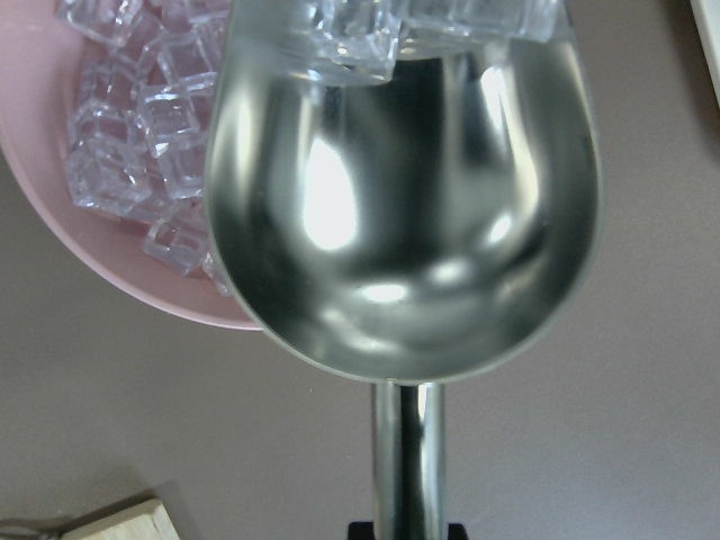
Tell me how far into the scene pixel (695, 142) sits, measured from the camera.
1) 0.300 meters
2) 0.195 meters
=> 1
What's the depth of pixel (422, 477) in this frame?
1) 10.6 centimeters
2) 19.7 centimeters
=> 1
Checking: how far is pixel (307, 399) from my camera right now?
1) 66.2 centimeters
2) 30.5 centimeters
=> 2
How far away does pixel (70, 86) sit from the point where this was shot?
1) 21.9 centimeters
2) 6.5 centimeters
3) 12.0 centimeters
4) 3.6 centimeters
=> 1
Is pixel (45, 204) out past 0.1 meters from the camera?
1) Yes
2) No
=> 1
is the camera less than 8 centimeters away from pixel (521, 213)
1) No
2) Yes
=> 1
